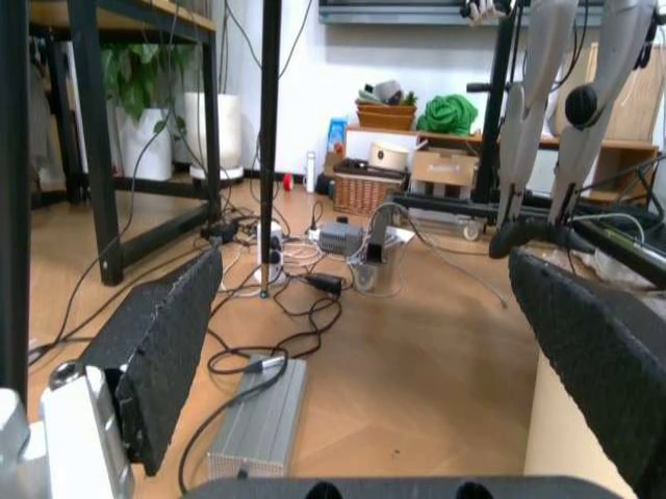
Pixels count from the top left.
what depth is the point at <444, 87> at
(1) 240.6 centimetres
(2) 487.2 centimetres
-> (1) 240.6 centimetres
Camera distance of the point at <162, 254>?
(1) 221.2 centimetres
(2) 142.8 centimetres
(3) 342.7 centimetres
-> (2) 142.8 centimetres
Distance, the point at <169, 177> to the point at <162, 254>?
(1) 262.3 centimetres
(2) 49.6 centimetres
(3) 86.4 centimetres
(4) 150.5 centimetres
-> (4) 150.5 centimetres
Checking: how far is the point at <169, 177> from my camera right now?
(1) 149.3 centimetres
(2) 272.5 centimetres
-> (2) 272.5 centimetres
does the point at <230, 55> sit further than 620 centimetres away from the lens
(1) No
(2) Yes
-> (1) No
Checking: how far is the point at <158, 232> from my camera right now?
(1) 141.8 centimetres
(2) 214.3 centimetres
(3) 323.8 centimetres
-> (1) 141.8 centimetres
